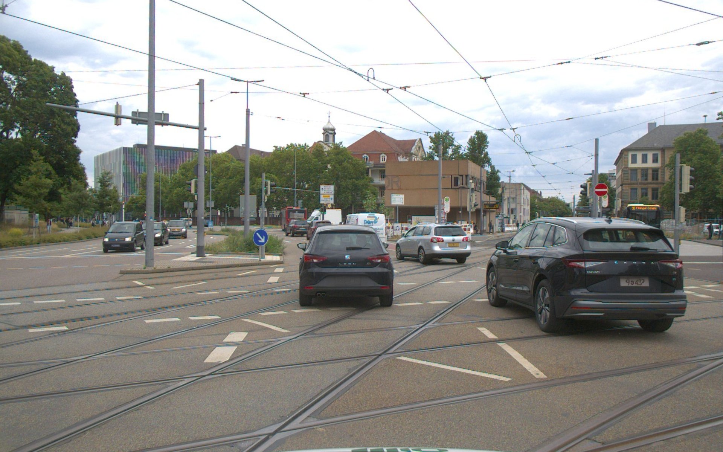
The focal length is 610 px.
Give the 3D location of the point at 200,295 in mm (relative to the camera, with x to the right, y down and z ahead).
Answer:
(-3395, 1415, 12399)

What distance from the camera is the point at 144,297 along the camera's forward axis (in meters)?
12.3

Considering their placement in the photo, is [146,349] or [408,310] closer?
[146,349]

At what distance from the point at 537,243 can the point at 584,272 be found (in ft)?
5.02

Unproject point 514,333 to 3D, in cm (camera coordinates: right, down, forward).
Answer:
(204, 147, 845)

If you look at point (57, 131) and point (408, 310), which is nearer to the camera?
point (408, 310)

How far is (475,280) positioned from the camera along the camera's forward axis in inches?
632

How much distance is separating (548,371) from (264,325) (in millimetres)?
4346

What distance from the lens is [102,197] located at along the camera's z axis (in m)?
64.7

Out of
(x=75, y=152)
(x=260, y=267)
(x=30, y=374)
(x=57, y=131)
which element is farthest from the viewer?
(x=75, y=152)

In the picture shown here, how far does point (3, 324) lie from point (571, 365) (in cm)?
795

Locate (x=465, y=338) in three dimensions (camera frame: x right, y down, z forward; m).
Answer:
(1.30, 1.45, 7.99)

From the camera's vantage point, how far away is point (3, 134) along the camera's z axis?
65.3m

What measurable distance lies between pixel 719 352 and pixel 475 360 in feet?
10.1

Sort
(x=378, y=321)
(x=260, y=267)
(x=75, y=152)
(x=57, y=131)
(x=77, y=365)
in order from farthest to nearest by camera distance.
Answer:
(x=75, y=152) → (x=57, y=131) → (x=260, y=267) → (x=378, y=321) → (x=77, y=365)

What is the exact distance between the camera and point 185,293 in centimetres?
1287

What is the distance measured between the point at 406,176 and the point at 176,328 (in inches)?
2275

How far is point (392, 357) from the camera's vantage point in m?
6.91

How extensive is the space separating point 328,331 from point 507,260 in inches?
149

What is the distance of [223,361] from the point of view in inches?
263

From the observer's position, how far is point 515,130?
27.6 metres

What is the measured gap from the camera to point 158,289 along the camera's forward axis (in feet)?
44.2

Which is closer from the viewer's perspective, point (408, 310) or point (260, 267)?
point (408, 310)
